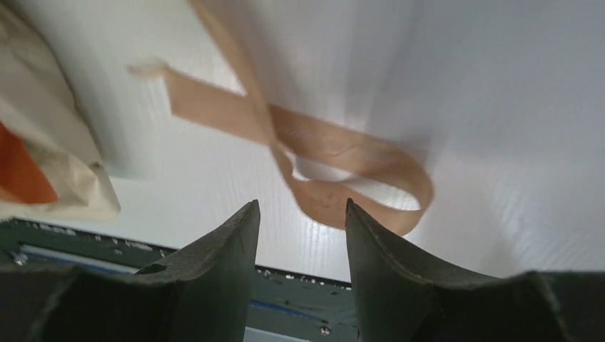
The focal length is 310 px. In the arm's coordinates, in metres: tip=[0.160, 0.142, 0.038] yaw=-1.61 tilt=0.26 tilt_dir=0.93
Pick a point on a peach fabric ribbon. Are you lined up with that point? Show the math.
Peach fabric ribbon: at (335, 144)
Going straight down, the gripper lands at: (313, 167)
Offset right in the image ~ 0.010 m
Offset up in the image ~ 0.017 m
Image right, in the arm's axes = (cos(yaw), sin(yaw)) = (cos(-1.61), sin(-1.61)) = (-0.039, -0.999)
Image up, in the arm's axes = (-sin(yaw), cos(yaw)) = (0.999, -0.039)
Move = offset right * image right + offset up * image up = 0.010 * (-0.039, -0.999) + 0.017 * (0.999, -0.039) = (0.017, -0.011) m
Target = tip + move = (0.160, 0.142) + (0.017, -0.011) = (0.177, 0.131) m
Distance to move = sqrt(0.017**2 + (-0.011)**2) = 0.02025 m
Lined up (within 0.02 m)? 0.02025 >= 0.02, so no
